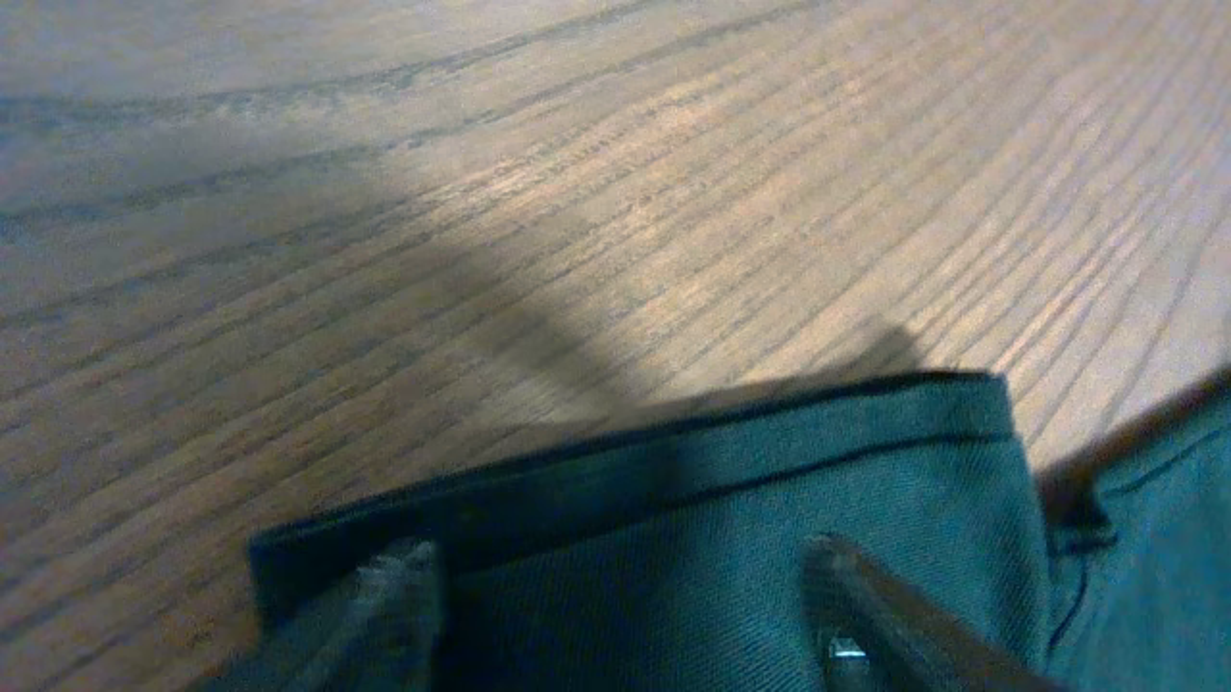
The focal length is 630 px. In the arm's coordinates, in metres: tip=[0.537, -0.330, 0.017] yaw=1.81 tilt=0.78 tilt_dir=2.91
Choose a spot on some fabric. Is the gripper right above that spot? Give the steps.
Fabric: pixel (622, 541)
Spot straight below the gripper: (579, 557)
Offset right in the image: about 0.009 m
Offset up in the image: about 0.002 m
Image right, in the arm's axes = (cos(yaw), sin(yaw)) = (cos(1.81), sin(1.81)) = (-0.237, 0.972)
Image up, in the arm's axes = (-sin(yaw), cos(yaw)) = (-0.972, -0.237)
Move = offset right * image right + offset up * image up = 0.009 * (-0.237, 0.972) + 0.002 * (-0.972, -0.237) = (-0.004, 0.008) m
Target = tip + move = (0.537, -0.330) + (-0.004, 0.008) = (0.533, -0.322) m
Distance to move = sqrt((-0.004)^2 + 0.008^2) = 0.009 m
Lined up (within 0.02 m)? 0.009 < 0.02, so yes
